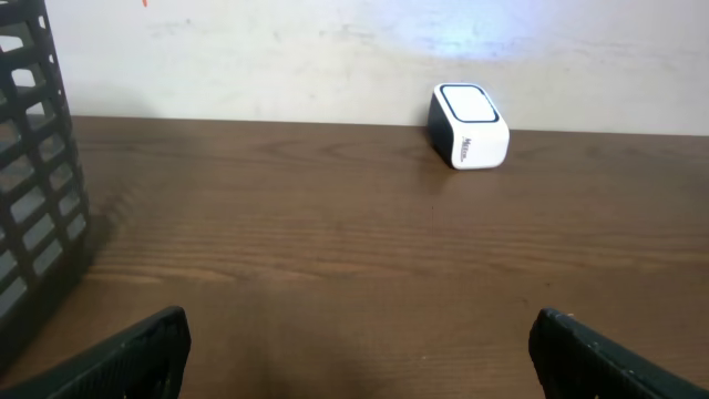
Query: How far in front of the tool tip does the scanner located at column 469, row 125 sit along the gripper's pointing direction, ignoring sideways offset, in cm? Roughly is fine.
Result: 41
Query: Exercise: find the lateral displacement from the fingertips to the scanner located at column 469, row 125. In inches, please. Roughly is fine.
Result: right: 6
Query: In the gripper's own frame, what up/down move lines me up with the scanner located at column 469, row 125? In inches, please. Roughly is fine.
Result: down: 2
